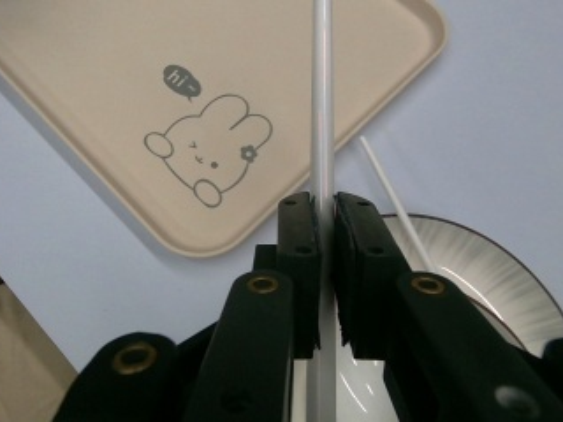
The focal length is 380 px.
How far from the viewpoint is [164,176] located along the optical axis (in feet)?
0.801

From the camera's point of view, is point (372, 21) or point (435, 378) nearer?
point (435, 378)

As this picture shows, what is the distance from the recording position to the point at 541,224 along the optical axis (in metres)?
0.254

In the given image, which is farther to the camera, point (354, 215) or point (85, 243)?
point (85, 243)

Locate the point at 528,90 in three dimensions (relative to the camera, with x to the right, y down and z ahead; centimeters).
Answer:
(18.9, -9.2, 28.7)

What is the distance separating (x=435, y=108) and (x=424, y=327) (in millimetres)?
251

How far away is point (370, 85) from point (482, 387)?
25.5cm

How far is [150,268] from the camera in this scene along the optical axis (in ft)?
0.750

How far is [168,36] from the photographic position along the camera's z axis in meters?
0.278

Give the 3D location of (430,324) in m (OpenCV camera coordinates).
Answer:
(0.024, 0.018, 0.061)

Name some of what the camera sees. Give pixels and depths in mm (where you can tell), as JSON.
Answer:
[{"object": "beige tray", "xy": [76, 60], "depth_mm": 267}, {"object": "white bowl", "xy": [488, 271], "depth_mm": 218}, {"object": "white chopstick", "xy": [322, 106]}]

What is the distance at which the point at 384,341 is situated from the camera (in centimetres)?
7.9

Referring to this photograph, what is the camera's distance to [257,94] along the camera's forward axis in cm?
26.6

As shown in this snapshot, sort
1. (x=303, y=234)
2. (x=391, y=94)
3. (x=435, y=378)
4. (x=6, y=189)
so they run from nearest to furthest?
(x=435, y=378), (x=303, y=234), (x=6, y=189), (x=391, y=94)

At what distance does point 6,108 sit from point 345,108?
22.8cm

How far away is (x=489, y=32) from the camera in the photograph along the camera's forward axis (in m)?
0.301

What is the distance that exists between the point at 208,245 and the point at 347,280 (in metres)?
0.158

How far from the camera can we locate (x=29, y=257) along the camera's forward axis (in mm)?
227
